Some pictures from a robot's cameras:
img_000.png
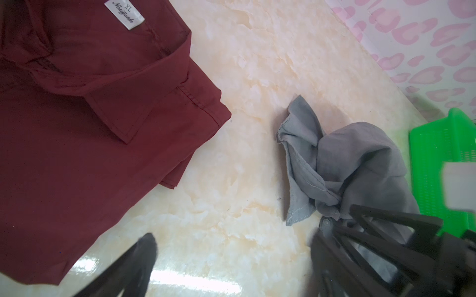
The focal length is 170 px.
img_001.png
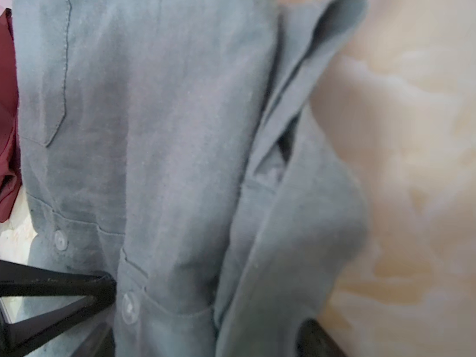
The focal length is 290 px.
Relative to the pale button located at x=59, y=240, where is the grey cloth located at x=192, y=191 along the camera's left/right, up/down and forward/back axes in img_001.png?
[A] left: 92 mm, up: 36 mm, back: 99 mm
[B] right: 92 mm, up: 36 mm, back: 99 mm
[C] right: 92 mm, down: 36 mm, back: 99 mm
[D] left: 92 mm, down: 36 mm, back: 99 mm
[B]
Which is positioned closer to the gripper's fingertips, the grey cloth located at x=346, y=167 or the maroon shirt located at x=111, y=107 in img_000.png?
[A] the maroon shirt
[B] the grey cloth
[A]
